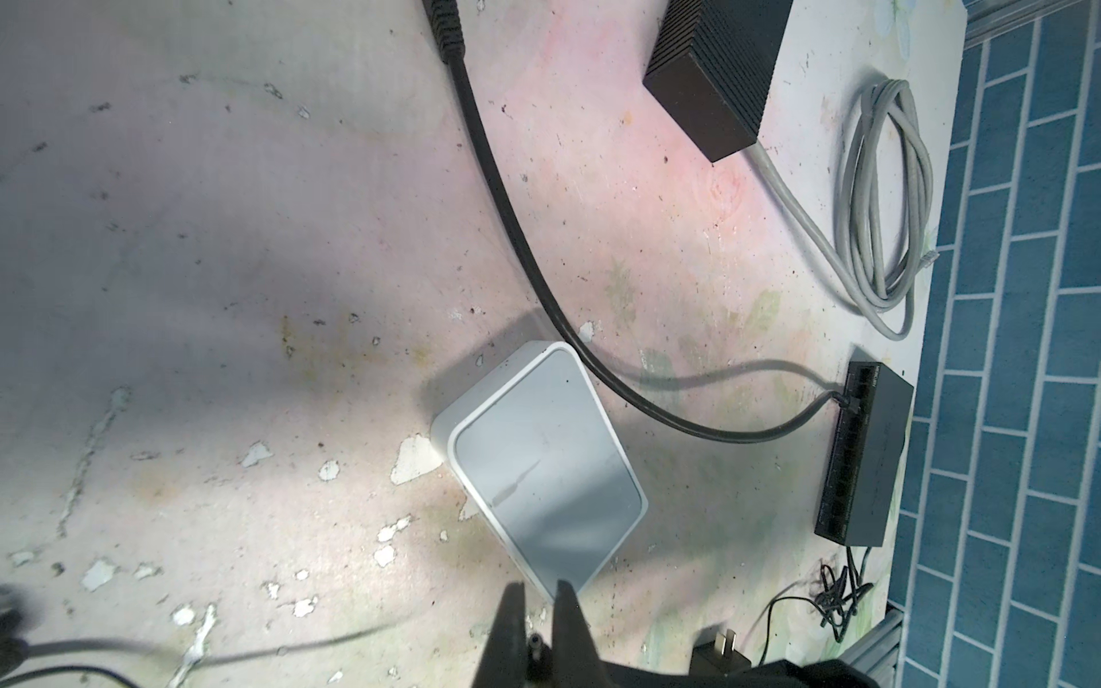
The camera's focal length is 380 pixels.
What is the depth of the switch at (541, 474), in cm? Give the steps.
Physical size ≈ 7.1 cm
Edge pixels: (483, 516), (612, 425)
Size in pixels = √((612 - 483)² + (516 - 425)²) = 158 px
Distance = focal length · physical size / size in pixels = 380 · 7.1 / 158 = 17.1 cm
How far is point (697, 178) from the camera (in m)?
0.234
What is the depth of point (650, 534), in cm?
24.2
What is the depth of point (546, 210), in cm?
18.0
